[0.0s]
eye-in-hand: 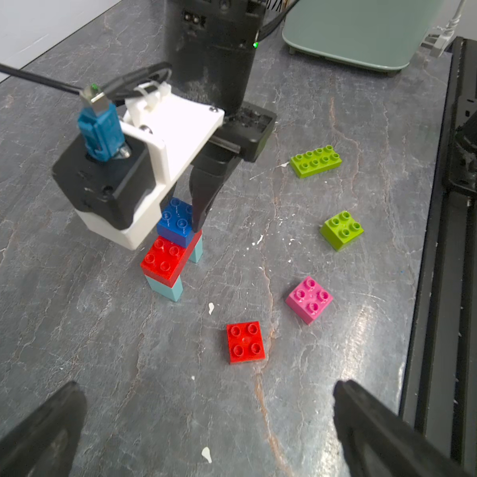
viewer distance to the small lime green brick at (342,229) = 30.0 cm
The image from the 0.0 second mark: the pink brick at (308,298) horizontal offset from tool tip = right 10.0 cm
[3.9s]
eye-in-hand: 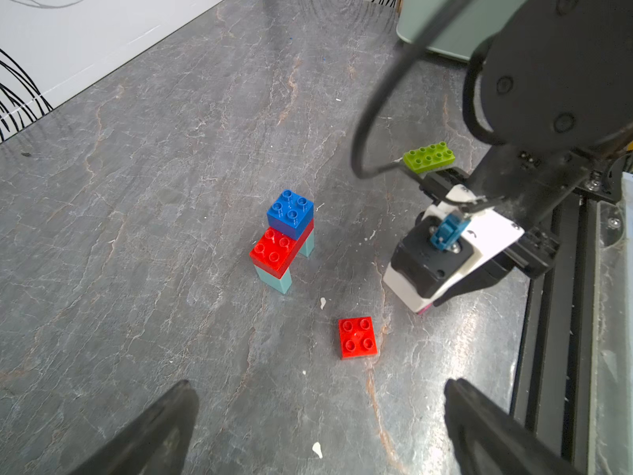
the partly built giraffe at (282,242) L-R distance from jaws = left 3.5 cm
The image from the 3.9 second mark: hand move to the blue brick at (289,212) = left 2.7 cm; up 0.2 cm; forward 15.5 cm
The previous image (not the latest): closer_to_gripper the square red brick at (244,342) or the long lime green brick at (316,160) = the square red brick
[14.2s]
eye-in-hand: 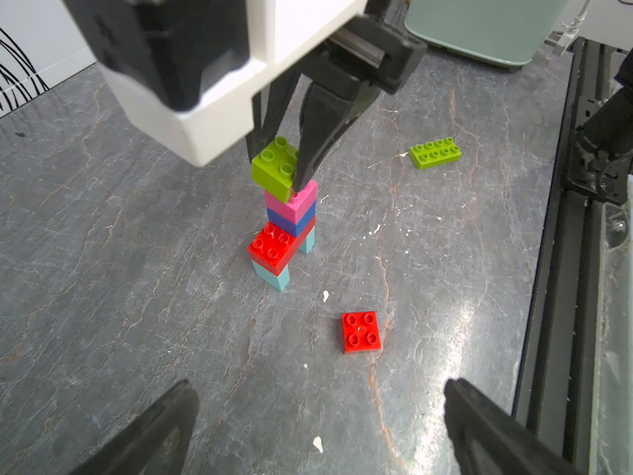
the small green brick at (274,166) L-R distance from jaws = left 3.2 cm
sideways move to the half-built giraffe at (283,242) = left 3.2 cm
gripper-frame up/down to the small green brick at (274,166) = up 4.7 cm
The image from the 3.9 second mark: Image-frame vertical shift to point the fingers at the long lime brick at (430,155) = up
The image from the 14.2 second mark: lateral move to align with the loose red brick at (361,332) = right 3.7 cm
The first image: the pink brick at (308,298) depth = 26.6 cm
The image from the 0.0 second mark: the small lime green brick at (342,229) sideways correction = right 15.0 cm
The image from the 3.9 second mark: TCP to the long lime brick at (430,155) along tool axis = 31.4 cm
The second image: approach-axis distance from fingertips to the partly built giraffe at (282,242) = 15.2 cm
